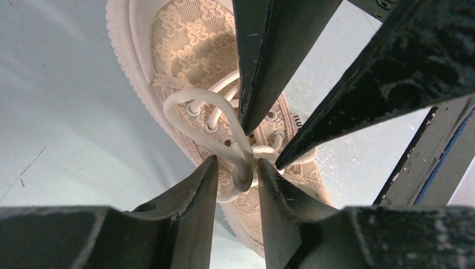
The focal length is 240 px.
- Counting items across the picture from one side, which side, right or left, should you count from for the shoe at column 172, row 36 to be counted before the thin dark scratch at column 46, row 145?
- right
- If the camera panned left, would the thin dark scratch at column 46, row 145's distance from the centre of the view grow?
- no
